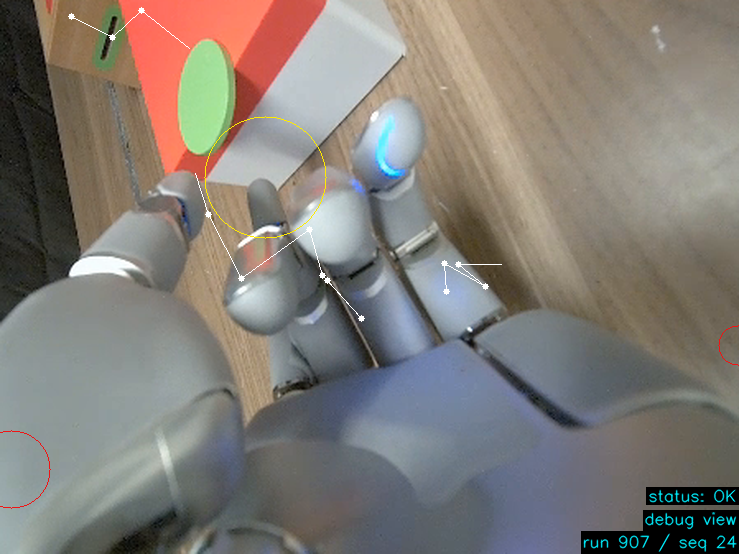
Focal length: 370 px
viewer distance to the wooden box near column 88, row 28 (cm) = 29.5
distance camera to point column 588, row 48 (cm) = 15.1
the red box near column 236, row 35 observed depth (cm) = 14.8
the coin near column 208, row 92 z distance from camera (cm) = 15.5
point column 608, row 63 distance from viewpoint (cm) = 14.9
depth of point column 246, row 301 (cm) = 6.8
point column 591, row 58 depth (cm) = 15.1
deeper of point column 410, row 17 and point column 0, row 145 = point column 0, row 145
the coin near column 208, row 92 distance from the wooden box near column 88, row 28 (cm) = 26.7
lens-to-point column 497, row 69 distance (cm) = 16.8
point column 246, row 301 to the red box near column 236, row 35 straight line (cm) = 13.1
